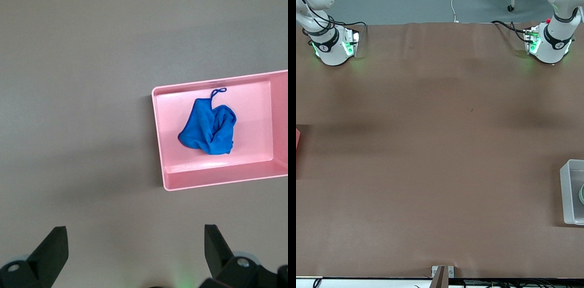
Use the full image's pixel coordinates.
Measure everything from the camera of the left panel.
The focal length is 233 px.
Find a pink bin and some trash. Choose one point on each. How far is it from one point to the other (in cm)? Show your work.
Pink bin: at (222, 180), depth ≈ 56.4 cm
Trash: at (210, 127), depth ≈ 57.3 cm
Difference in the image plane ≈ 13.2 cm
Depth difference = 57.3 - 56.4 = 0.9 cm
Straight-line distance = √(difference in the image plane² + depth difference²) = √(13.2² + 0.9²) = 13.2 cm
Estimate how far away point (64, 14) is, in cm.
57.0
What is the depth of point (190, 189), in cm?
65.4
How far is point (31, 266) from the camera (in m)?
0.113
